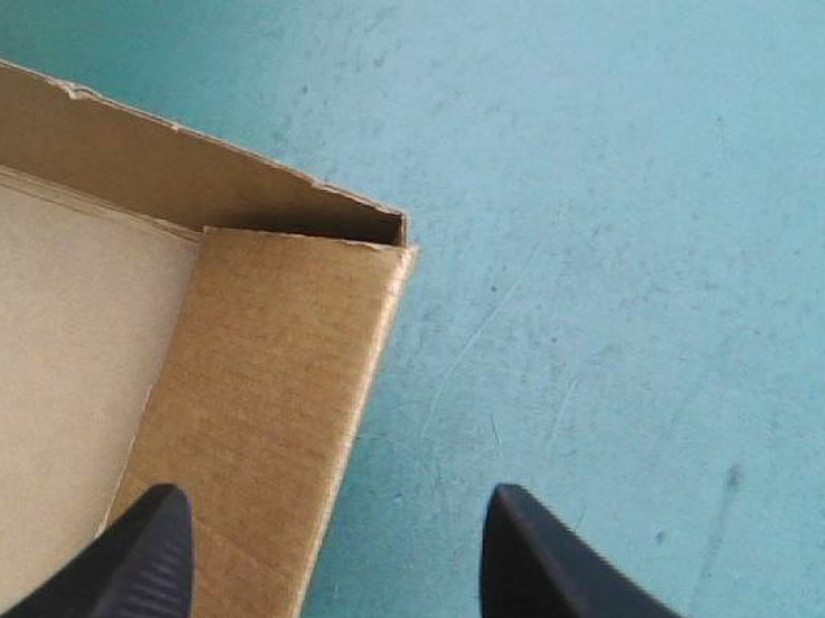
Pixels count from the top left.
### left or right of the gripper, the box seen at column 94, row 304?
Pretty sure it's left.

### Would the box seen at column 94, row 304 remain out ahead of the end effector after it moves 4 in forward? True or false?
true

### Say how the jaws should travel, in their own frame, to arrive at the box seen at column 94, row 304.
It's 3.7 in to the left, 0.9 in down and 7.3 in forward.

